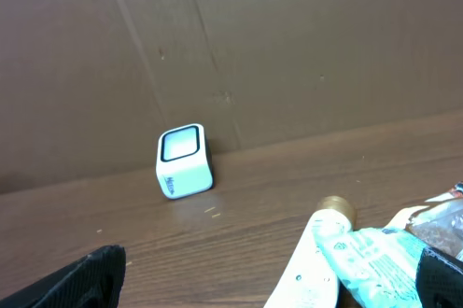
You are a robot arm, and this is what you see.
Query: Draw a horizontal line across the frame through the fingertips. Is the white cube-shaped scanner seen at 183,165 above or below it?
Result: Above
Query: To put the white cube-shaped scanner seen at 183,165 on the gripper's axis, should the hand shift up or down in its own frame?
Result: Down
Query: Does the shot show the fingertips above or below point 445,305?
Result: Above
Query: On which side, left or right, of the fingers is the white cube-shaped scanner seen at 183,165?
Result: Left
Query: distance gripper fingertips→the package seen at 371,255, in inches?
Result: 7.4 inches
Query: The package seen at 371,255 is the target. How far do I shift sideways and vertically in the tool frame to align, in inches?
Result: Right: 3.4 inches, down: 4.5 inches
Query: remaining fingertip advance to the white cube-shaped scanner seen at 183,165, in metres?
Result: 0.387 metres
